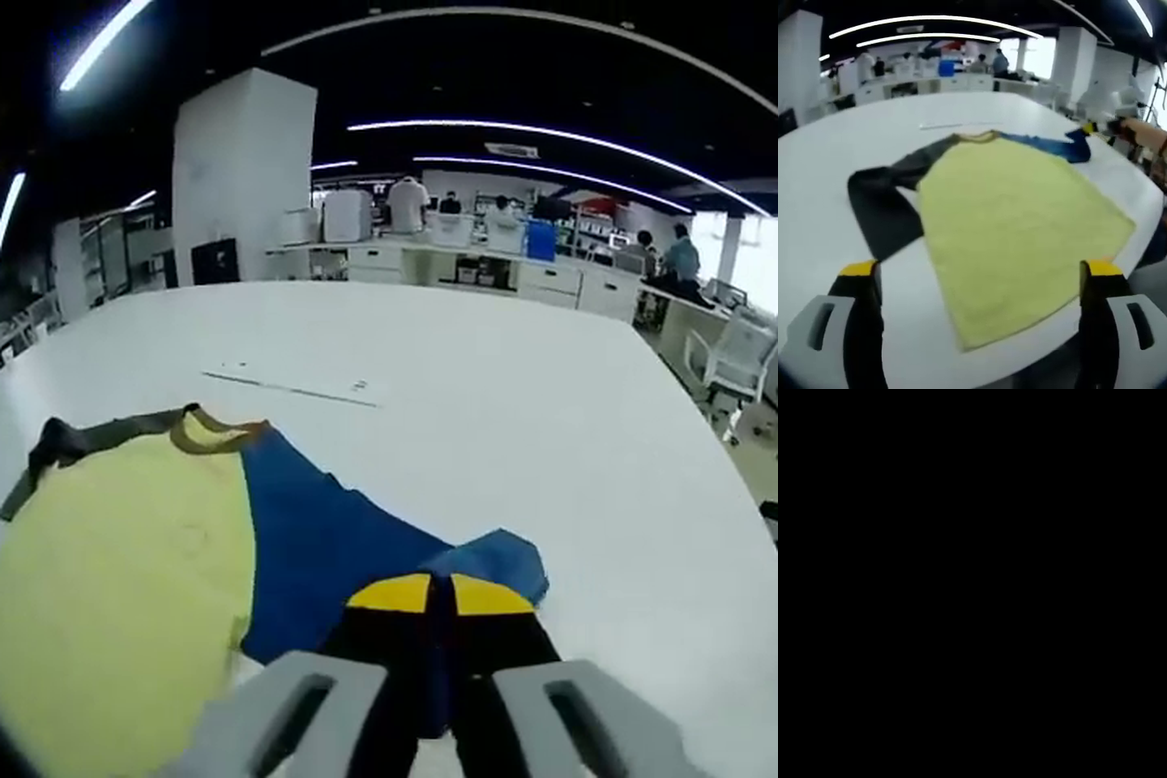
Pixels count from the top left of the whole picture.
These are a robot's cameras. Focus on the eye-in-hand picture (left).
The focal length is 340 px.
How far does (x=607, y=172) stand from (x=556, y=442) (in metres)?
6.42

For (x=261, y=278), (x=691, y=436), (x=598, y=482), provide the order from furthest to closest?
(x=261, y=278) → (x=691, y=436) → (x=598, y=482)

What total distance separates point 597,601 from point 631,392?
0.35 meters

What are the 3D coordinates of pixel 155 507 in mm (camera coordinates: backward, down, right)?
(-221, 91, -197)

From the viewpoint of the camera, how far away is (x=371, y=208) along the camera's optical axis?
7.800 ft

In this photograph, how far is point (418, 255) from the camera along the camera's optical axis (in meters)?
2.44

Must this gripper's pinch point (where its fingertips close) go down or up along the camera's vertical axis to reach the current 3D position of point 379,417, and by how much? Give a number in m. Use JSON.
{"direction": "up", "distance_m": 0.036}

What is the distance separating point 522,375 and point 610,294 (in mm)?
1877

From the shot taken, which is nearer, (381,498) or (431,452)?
(381,498)

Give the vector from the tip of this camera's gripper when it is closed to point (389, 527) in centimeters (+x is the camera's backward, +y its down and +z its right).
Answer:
(-10.0, 3.0, -2.8)

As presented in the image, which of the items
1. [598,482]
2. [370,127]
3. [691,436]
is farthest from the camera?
[370,127]

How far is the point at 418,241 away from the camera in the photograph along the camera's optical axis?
7.433ft

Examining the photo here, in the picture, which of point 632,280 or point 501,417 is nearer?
point 501,417

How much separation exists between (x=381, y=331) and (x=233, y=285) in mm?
731

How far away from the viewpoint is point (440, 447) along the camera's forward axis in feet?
1.00

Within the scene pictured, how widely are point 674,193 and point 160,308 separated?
7.00 m

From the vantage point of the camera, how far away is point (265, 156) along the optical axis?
237.5cm

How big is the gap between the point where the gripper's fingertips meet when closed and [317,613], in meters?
0.10

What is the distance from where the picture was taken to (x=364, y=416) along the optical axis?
35.4cm

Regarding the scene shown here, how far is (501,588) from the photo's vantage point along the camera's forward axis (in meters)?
0.08

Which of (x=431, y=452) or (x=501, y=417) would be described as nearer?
(x=431, y=452)

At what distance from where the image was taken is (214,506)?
0.764ft

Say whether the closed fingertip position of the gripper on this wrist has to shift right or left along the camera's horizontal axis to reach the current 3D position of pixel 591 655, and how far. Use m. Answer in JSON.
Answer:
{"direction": "right", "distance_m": 0.078}

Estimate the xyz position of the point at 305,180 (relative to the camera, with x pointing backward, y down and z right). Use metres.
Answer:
(-2.928, -2.107, -0.902)

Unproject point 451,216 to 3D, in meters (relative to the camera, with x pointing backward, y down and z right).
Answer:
(-1.994, -1.131, 0.372)

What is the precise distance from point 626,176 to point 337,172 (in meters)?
5.12

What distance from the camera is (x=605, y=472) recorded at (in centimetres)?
26.1
